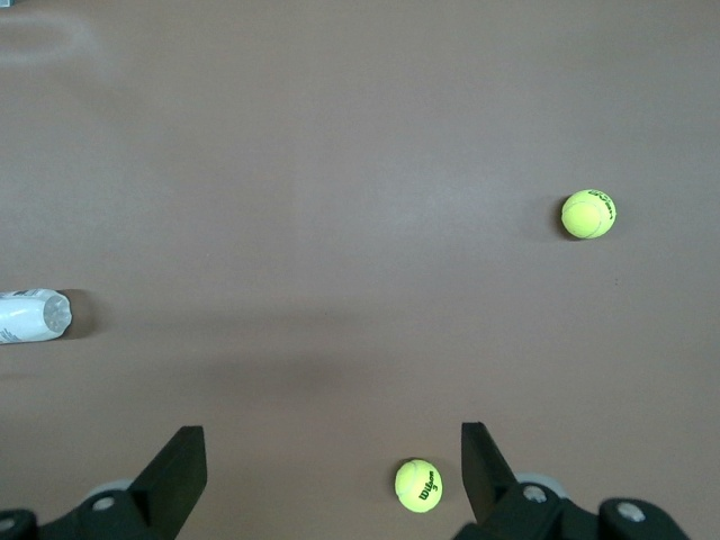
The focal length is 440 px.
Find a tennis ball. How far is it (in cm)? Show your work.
Location: (419, 484)
Edge pixels: (395, 486), (441, 486)
Size in the image = 441 − 395 = 46 px
True size ≈ 6.6 cm
Depth = focal length × true size ÷ size in the image = 440 × 6.6 ÷ 46 = 63.1 cm
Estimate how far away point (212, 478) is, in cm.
67.3
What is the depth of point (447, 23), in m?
0.613
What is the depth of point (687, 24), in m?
0.604
